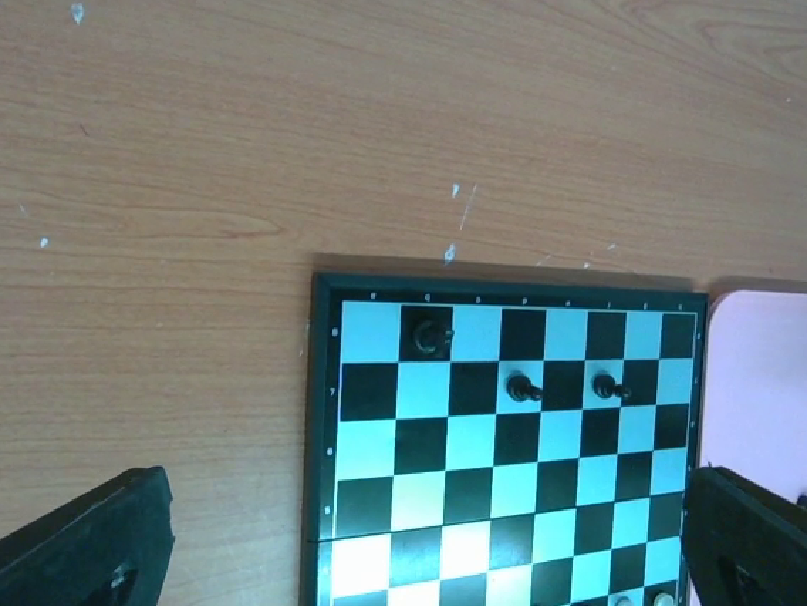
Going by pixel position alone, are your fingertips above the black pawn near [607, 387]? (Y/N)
N.
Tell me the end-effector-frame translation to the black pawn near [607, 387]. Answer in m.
Right by 0.115 metres, then down by 0.128 metres, then forward by 0.228 metres.
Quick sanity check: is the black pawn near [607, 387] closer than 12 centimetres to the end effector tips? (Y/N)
N.
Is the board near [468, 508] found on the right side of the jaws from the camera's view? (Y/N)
Y.
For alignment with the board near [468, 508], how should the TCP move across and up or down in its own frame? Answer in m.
Right by 0.024 metres, then down by 0.176 metres.
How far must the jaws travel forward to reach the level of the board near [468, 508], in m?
Around 0.174 metres.
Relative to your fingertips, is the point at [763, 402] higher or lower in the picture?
Higher.
